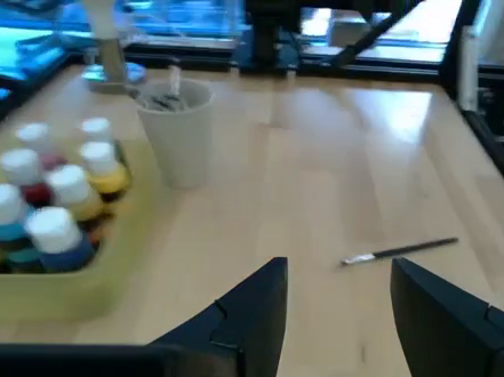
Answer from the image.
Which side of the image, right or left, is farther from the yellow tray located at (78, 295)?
Right.

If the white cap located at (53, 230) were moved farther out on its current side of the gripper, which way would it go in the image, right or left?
Left.

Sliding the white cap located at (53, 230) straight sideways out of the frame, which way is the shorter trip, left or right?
Left.

